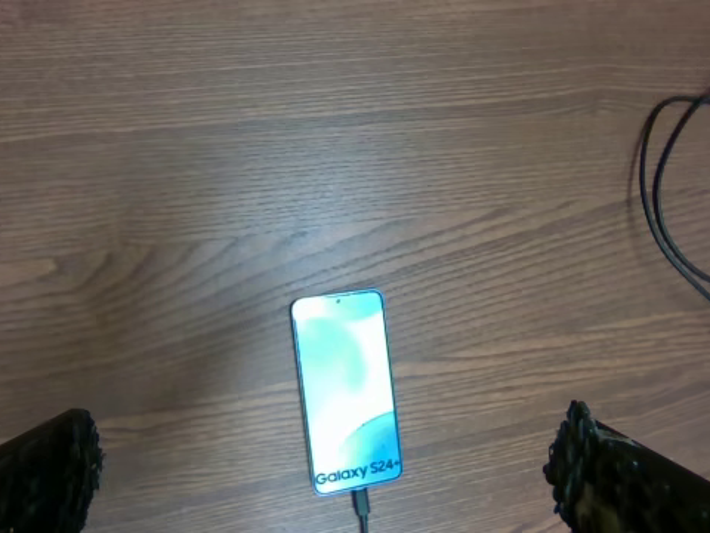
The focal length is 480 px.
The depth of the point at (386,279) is 408 mm.
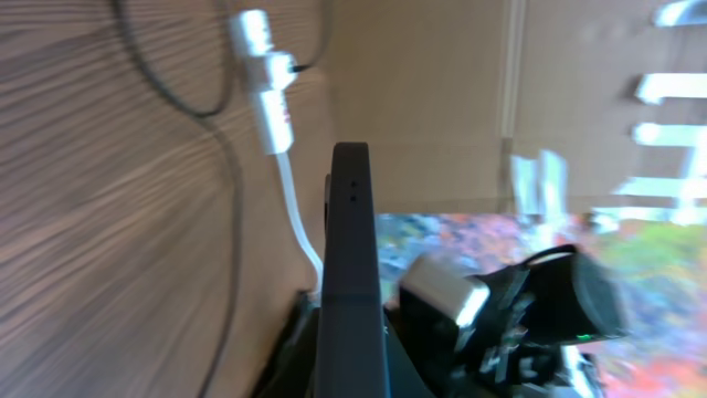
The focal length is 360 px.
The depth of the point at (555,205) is 925 mm.
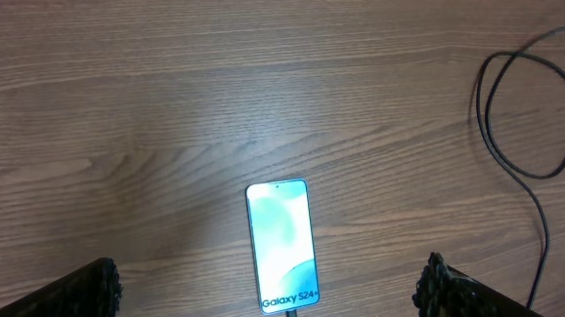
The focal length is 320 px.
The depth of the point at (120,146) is 356 mm.
